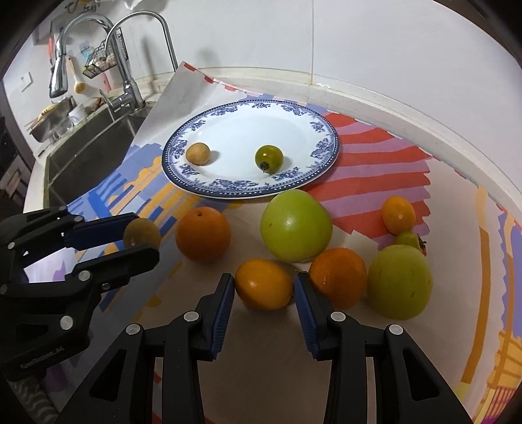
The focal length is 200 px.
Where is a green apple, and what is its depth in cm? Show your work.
Location: (296, 224)
Endpoints: (269, 202), (320, 252)
Size in the image = √((320 − 269)² + (252 − 202)²) = 71 px
Physical size ≈ 4.7 cm
Depth = focal length × physical size / size in the image = 200 × 4.7 / 71 = 13.2 cm
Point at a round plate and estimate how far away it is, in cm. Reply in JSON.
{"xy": [234, 130], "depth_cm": 25.2}
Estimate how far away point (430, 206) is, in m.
0.169
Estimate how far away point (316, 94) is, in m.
0.258
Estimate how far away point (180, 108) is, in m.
0.309
